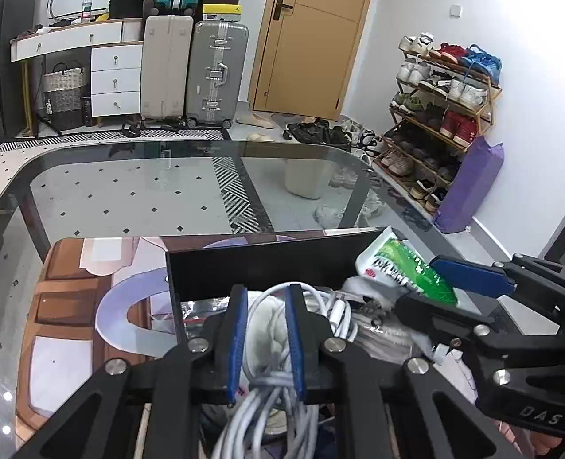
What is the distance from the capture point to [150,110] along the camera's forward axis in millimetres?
1506

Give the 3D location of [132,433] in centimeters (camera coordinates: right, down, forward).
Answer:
(-4.0, 5.7, 5.0)

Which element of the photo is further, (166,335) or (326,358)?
(166,335)

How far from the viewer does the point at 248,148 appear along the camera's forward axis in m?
0.513

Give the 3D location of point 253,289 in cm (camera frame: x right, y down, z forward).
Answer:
(-2.0, 4.2, 18.8)

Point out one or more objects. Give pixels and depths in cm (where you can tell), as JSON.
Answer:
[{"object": "shoe rack", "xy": [438, 122], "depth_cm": 131.6}, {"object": "coiled white cable", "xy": [270, 428]}, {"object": "glass table", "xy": [137, 188]}, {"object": "black box", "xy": [260, 265], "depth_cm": 18.1}, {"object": "printed mat", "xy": [66, 326], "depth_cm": 15.2}]

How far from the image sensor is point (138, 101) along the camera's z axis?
1440mm

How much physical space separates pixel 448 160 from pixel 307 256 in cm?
156.2

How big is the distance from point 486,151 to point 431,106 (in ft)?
1.756

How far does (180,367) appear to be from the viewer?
7.0 cm

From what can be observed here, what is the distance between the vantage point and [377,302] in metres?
0.135

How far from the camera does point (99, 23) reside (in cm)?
97.2

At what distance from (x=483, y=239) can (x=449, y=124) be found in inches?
27.28

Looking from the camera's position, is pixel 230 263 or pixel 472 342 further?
pixel 230 263

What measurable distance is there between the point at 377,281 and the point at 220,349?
0.276ft

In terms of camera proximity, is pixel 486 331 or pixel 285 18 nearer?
pixel 486 331

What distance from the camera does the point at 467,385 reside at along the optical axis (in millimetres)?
190

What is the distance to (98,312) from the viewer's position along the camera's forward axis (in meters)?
0.173
